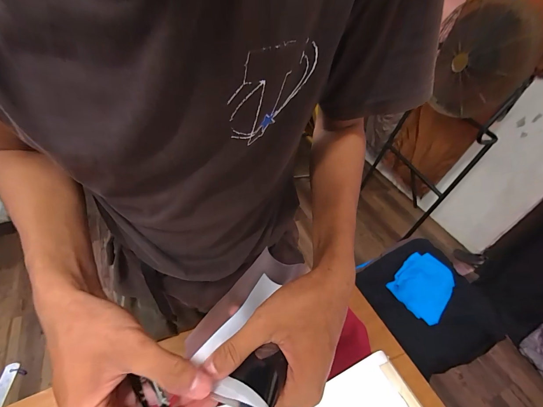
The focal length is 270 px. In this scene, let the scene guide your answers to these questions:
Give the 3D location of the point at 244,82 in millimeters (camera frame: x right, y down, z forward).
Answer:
(-21, -93, 206)

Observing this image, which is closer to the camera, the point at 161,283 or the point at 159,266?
the point at 159,266

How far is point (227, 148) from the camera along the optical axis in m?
0.254

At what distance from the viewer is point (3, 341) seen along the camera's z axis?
1.272m

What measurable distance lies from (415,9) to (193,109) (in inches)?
8.47

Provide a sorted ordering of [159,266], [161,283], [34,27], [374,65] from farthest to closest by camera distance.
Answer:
1. [161,283]
2. [159,266]
3. [374,65]
4. [34,27]

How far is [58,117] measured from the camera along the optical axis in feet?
0.688

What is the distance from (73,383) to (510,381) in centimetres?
186.4

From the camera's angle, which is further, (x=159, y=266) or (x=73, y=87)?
(x=159, y=266)

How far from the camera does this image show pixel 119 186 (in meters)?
0.265

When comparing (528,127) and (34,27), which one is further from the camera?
(528,127)

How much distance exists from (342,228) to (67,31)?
26.0 cm

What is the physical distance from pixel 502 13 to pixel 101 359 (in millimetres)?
1667

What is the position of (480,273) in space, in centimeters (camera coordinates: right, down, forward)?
(132.5, 44.2, 169.9)

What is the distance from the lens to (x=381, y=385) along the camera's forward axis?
1.349 feet

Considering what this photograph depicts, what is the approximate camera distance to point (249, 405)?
0.176 m

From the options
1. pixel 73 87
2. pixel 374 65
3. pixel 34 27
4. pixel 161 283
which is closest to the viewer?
pixel 34 27

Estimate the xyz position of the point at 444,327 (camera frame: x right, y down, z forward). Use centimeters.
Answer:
(54.7, 39.1, 84.3)

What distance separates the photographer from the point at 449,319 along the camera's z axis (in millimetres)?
869

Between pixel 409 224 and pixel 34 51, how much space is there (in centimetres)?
217.5

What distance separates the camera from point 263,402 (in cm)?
17.6

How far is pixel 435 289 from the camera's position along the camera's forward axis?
3.016 ft

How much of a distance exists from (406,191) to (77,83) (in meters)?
2.266
